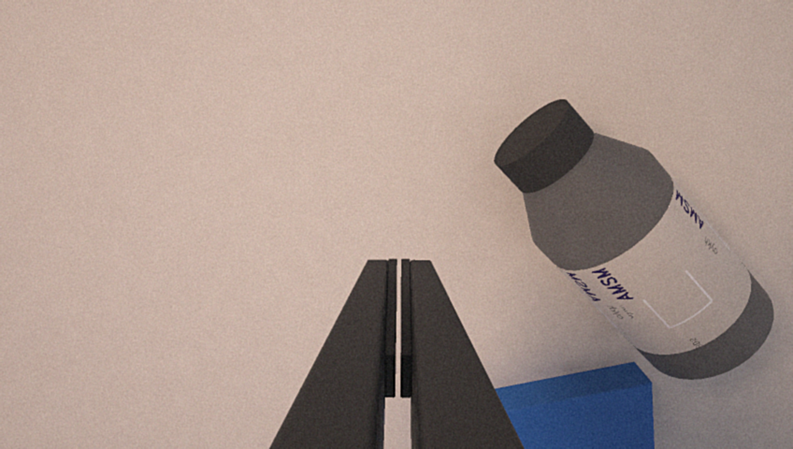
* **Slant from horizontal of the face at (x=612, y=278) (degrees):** 33 degrees
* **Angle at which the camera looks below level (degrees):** 71 degrees
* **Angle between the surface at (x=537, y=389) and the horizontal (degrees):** 90 degrees
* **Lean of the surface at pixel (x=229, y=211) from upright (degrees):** 90 degrees
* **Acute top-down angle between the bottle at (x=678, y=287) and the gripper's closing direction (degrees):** 45 degrees
